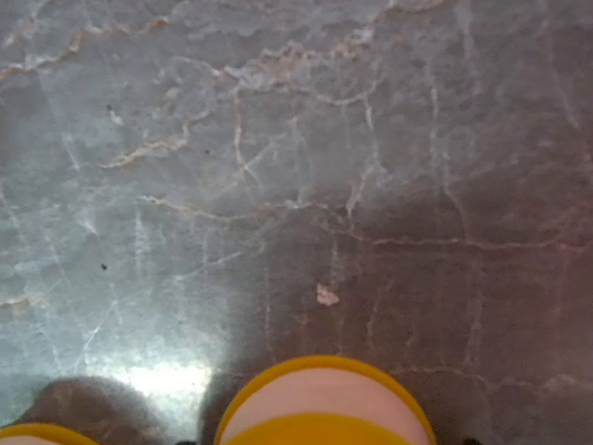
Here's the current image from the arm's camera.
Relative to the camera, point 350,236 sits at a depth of 9.3 centimetres.
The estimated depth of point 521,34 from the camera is 8.5 centimetres.
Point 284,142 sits 9.3 centimetres from the camera.
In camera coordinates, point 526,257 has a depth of 8.8 centimetres.
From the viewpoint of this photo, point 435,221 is 9.0 centimetres away.
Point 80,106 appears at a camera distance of 9.7 centimetres.
